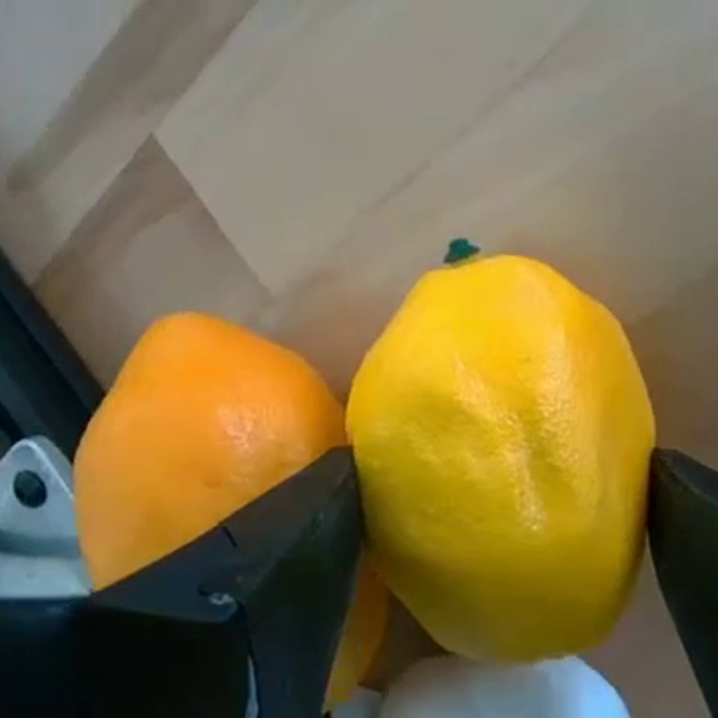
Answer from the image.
(1) So how far away from us is the lemon at (x=503, y=425) in this picture?
Solution: 3.5 inches
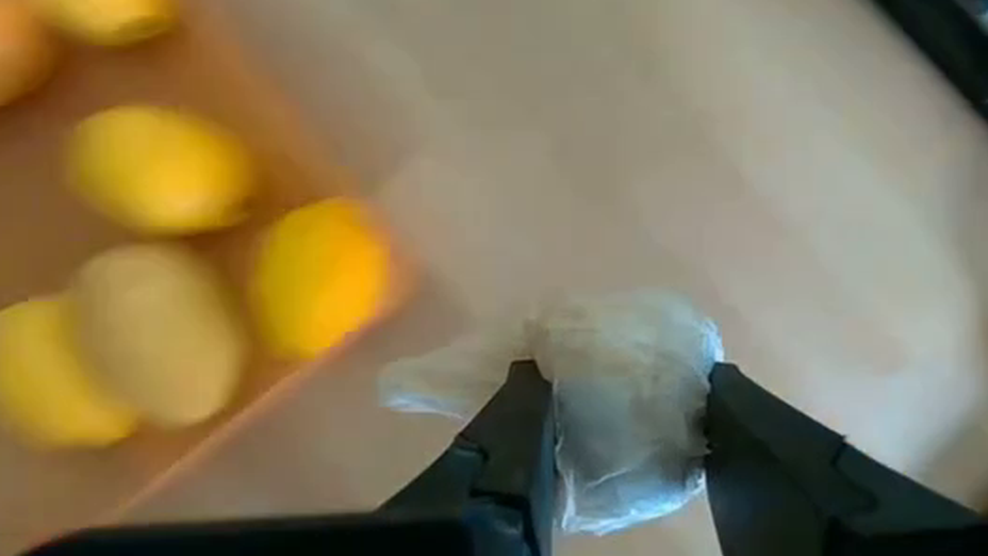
(2) So how far away from us is the yellow lemon at (x=321, y=268) in this picture?
Solution: 9.8 inches
